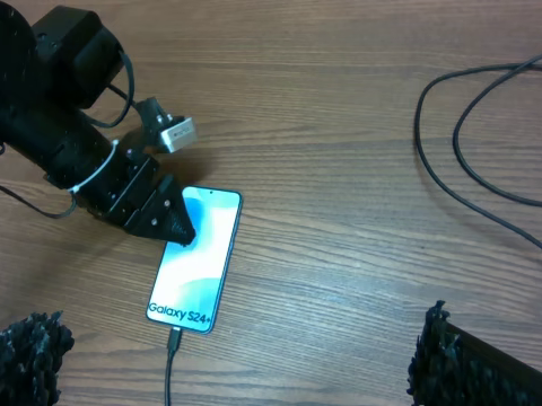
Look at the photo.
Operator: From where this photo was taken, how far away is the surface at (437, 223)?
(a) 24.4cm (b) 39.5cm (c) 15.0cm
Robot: b
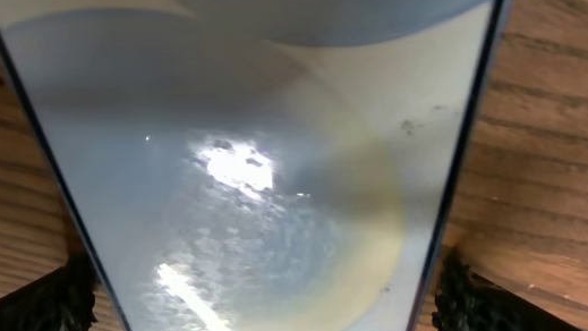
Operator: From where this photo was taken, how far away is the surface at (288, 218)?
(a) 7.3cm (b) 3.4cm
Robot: a
